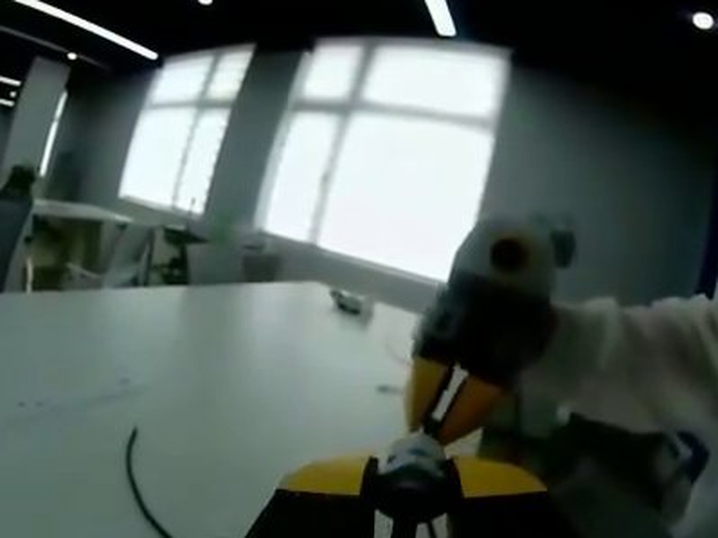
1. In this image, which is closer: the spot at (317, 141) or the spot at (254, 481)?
The spot at (254, 481) is in front.
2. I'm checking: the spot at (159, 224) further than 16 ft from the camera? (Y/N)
N
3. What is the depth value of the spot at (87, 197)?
That's 13.2 ft.
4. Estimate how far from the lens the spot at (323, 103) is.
Depth: 9.3 ft.
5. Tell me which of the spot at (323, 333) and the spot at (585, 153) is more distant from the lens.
It would be the spot at (585, 153).
